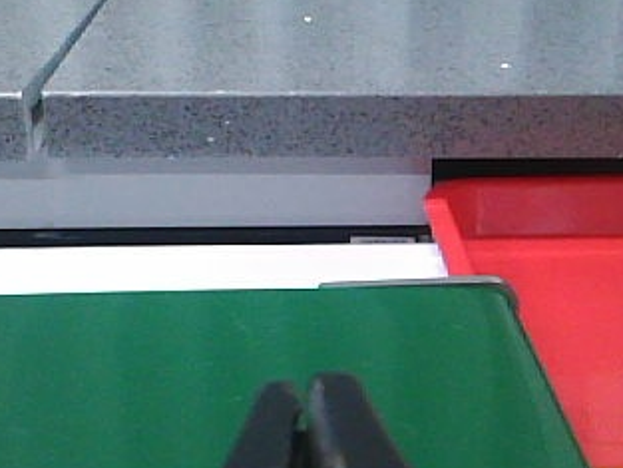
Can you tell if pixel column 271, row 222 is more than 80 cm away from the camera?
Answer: Nope.
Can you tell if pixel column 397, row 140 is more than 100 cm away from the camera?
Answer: Nope.
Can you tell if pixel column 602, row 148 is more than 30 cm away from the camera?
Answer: Yep.
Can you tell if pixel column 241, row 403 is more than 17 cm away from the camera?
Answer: Yep.
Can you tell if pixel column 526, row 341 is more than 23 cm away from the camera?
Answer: Yep.
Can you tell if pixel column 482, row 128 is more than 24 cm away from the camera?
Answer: Yep.
